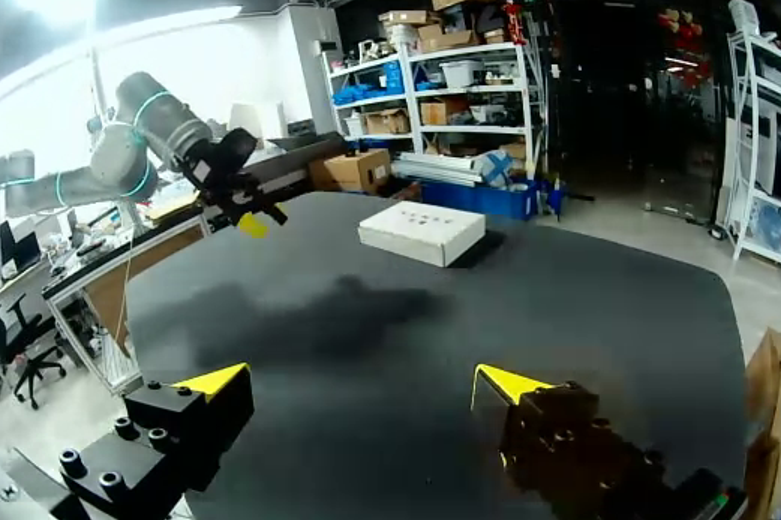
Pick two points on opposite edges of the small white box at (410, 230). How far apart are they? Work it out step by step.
Physical span ≈ 23.2 cm
Opposite edges: (360, 222), (478, 243)
Apparent span = √((478 - 360)² + (243 - 222)²) = 120 px
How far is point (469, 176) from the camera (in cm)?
236.5
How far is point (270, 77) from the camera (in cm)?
333.0
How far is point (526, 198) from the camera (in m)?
2.164
